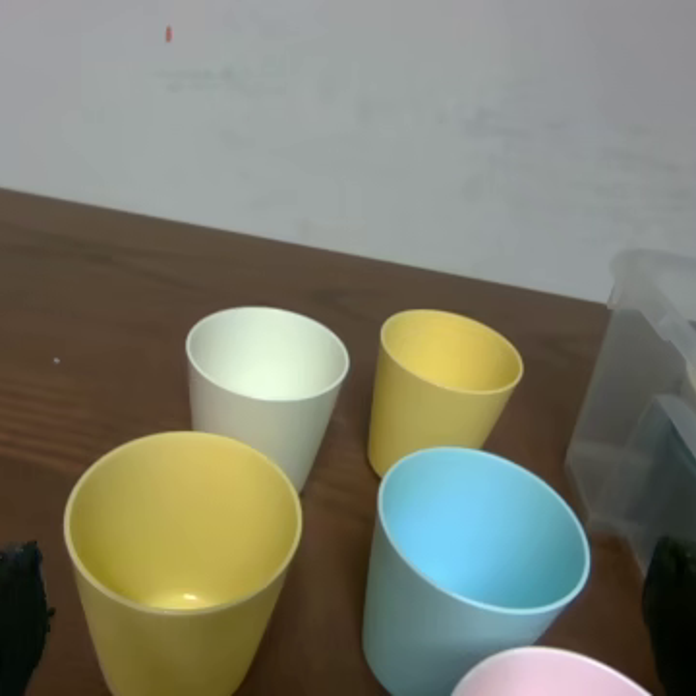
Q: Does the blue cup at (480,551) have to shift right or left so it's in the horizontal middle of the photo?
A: left
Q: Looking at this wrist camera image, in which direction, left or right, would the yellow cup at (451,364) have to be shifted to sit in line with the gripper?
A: left
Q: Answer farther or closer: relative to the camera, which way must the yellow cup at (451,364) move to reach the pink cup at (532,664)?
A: closer
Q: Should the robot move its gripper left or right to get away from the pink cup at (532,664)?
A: left
